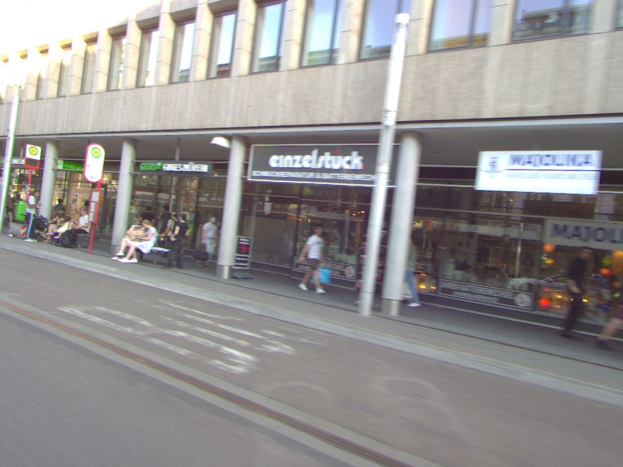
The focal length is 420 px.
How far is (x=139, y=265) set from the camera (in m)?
12.9

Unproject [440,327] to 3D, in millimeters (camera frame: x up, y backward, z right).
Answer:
(-1781, -8023, 2546)

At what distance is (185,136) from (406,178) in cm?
712

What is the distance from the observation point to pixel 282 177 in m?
11.0

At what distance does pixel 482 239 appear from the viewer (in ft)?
54.9

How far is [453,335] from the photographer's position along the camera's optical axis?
24.2 feet

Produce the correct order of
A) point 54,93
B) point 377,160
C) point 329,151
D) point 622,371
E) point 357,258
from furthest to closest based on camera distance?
point 54,93 → point 357,258 → point 329,151 → point 377,160 → point 622,371

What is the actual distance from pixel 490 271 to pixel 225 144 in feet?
26.1

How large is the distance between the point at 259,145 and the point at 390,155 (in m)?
4.33

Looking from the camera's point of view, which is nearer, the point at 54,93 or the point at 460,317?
the point at 460,317

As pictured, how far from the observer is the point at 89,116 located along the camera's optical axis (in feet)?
51.3

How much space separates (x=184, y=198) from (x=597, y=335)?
21.4 m

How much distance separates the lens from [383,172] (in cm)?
839

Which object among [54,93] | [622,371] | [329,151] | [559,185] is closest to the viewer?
[622,371]

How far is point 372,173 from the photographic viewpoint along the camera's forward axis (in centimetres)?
948

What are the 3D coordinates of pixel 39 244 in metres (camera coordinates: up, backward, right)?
(-0.40, -15.48, -9.33)

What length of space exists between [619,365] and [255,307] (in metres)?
6.32

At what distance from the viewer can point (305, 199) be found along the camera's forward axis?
47.4 feet

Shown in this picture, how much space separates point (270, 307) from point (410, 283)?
435cm

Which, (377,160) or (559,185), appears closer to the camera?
(559,185)

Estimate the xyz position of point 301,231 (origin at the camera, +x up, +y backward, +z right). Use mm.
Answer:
(60, -14569, -330)

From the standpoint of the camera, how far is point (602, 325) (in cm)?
917

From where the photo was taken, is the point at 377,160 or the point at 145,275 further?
the point at 145,275
